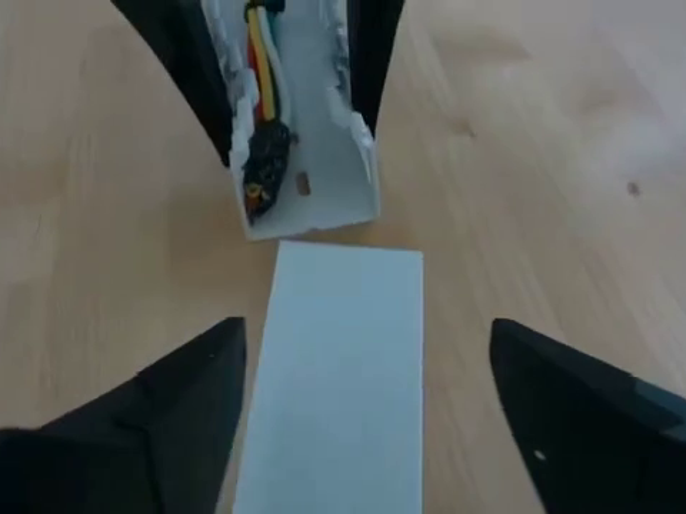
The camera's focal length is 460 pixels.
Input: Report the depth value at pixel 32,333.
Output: 16.0 centimeters
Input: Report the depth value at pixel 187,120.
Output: 22.1 centimeters
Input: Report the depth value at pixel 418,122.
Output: 22.4 centimeters
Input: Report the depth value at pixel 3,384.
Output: 14.9 centimeters
